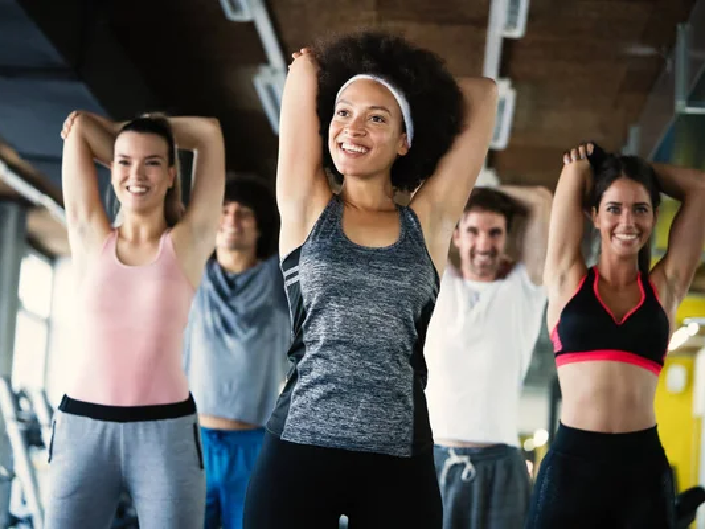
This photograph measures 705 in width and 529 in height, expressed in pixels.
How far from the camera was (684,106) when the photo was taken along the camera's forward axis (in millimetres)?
5198

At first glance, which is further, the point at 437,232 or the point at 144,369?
the point at 144,369

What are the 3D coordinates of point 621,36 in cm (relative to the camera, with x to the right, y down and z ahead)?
(137, -116, 587)

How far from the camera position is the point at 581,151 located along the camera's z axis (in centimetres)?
327

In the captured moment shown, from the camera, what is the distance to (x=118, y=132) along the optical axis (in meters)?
3.26

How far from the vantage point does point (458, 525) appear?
11.0ft

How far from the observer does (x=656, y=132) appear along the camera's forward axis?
623cm

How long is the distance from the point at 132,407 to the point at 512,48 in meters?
3.87

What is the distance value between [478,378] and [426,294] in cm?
141

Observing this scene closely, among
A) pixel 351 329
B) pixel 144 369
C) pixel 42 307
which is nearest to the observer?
pixel 351 329

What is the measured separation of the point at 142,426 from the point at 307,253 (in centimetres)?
97

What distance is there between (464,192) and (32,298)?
10378mm

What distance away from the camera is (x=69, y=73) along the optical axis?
540 centimetres

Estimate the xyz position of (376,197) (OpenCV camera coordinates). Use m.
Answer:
(0.05, -0.13, 2.22)

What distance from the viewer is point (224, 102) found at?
7.25 meters

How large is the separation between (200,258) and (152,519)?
70 centimetres

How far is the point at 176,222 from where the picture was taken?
3.13 metres

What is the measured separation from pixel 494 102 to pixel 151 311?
1.06m

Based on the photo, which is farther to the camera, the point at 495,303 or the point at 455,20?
the point at 455,20

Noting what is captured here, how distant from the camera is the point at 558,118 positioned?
7208 mm

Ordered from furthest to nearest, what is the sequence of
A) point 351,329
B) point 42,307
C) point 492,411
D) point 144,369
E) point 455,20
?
point 42,307, point 455,20, point 492,411, point 144,369, point 351,329

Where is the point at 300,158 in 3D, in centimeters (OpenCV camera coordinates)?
(-10, -20, 218)

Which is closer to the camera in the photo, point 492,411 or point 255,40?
point 492,411
